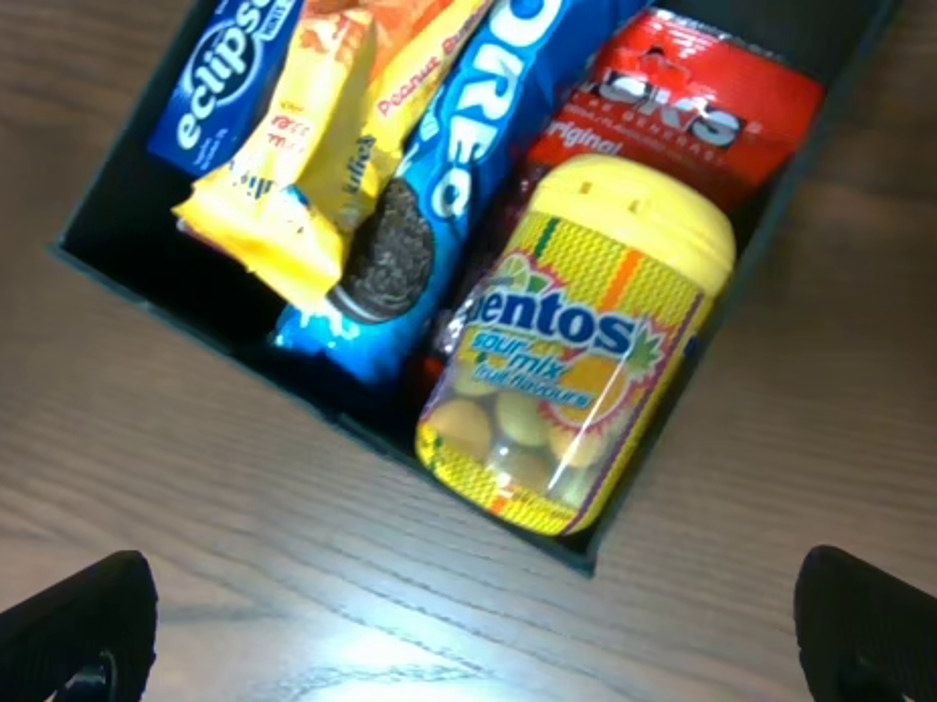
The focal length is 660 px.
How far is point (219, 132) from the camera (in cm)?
20.1
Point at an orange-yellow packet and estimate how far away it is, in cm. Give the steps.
Pixel: (276, 209)
Endpoints: (280, 79), (399, 157)
Apparent size = √((399 - 280)² + (157 - 79)²) = 142 px
Actual size ≈ 4.1 cm
Distance = focal length × actual size / apparent size = 660 × 4.1 / 142 = 19.1 cm
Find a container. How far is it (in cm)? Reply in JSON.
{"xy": [122, 243], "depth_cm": 22.9}
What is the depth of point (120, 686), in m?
0.087
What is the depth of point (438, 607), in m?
0.245
